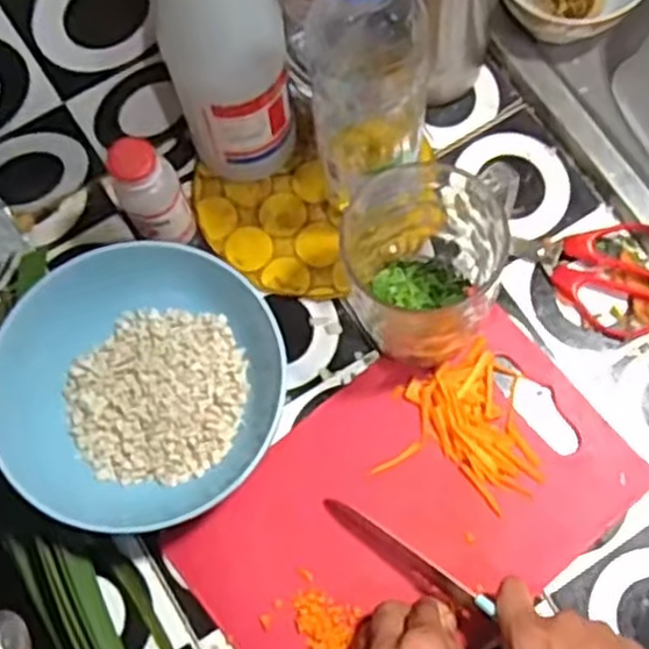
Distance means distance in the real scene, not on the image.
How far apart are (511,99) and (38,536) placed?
0.44 meters

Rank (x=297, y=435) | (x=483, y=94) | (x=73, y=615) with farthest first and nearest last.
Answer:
1. (x=483, y=94)
2. (x=297, y=435)
3. (x=73, y=615)

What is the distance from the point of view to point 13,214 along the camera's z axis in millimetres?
571

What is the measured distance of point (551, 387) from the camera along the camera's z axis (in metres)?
0.54

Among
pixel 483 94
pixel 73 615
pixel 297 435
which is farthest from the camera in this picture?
pixel 483 94

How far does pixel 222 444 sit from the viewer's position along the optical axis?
51.7 cm

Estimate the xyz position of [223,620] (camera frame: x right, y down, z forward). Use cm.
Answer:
(-6.3, 18.5, 50.7)

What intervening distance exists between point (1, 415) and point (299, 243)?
222 millimetres

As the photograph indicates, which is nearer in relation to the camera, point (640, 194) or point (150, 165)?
point (150, 165)

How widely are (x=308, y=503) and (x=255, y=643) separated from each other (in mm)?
91

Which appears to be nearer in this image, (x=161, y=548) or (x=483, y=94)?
(x=161, y=548)

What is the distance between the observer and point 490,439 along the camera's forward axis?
0.52 meters

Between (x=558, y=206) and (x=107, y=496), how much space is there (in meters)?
0.36

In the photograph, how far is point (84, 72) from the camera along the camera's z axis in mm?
509

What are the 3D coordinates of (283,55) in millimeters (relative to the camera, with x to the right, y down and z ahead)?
(-24, -161, 488)

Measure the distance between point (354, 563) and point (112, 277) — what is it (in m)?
0.24

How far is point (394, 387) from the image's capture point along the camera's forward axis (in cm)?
54.2

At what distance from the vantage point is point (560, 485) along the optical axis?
0.52 metres

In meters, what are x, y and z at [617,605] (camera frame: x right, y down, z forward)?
(0.185, 0.177, 0.496)

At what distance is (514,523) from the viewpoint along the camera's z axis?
0.51 meters

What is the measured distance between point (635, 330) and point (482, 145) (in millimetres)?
176

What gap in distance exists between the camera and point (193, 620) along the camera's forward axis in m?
0.51
